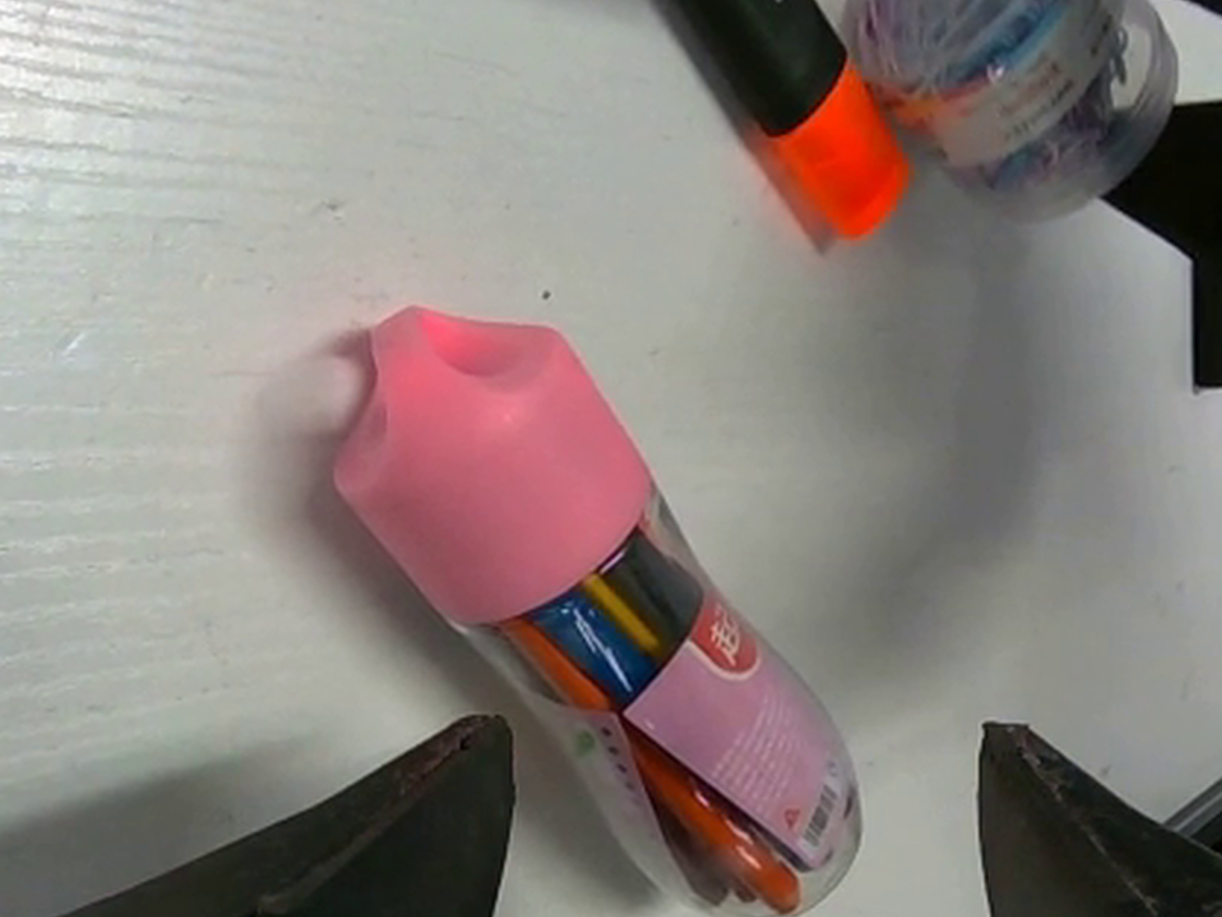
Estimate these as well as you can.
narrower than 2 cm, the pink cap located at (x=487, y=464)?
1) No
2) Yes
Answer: 1) No
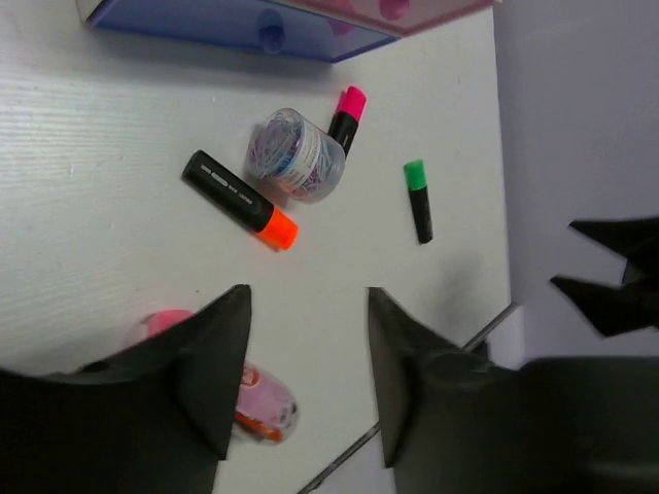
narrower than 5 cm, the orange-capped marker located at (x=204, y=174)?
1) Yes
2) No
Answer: 1) Yes
